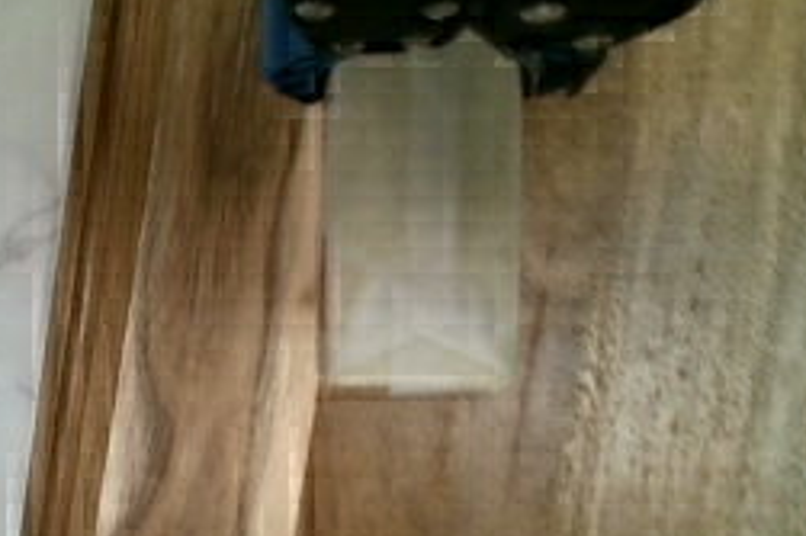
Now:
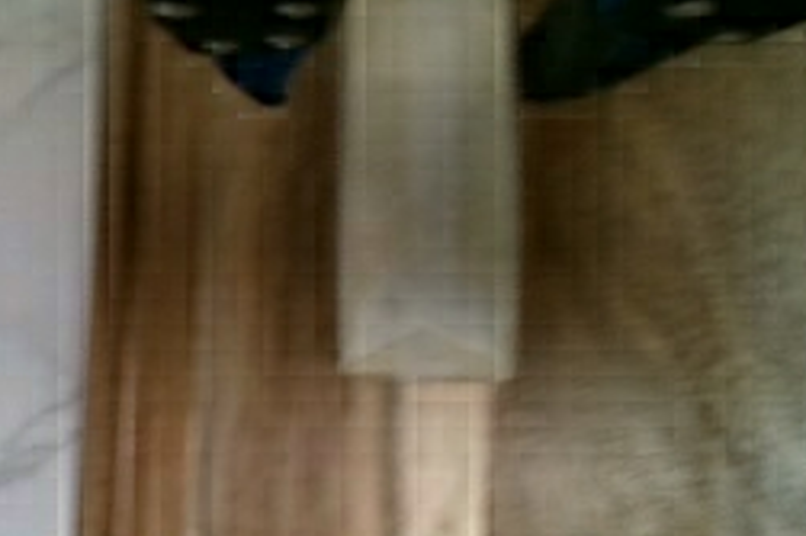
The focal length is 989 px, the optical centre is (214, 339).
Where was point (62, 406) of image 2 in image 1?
[48, 209]
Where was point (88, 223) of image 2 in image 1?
[77, 72]
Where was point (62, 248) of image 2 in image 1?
[56, 91]
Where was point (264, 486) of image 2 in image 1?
[190, 267]
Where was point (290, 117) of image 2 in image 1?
[230, 2]
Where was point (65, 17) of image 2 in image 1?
out of view
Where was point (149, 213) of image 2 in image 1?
[123, 66]
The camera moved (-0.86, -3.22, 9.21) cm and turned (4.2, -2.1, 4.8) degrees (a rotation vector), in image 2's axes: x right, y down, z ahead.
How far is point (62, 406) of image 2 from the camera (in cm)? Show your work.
Same point in image 1: (48, 209)
Lens distortion: small
Corrected for the turn = (48, 209) rotated by (-4.2, 2.1, -4.8) degrees = (79, 295)
Disparity in y = 295 − 406 = -111 px
Pixels from centre = 295 − 339 = -44 px
Depth = (focal length × move down − pixels from centre × move ahead) ÷ disparity = (989 × (-3.22) − (-44) × 9.21) ÷ (-111) = (-3184.58 − (-405.24)) ÷ (-111) = -2779.34 ÷ (-111) = 25.0 cm
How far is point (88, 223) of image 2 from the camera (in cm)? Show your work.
Same point in image 1: (77, 72)
Lens distortion: small
Corrected for the turn = (77, 72) rotated by (-4.2, 2.1, -4.8) degrees = (97, 160)
Disparity in y = 160 − 223 = -63 px
Pixels from centre = 160 − 339 = -179 px
Depth = (focal length × move down − pixels from centre × move ahead) ÷ disparity = (989 × (-3.22) − (-179) × 9.21) ÷ (-63) = (-3184.58 − (-1648.59)) ÷ (-63) = -1535.99 ÷ (-63) = 24.4 cm
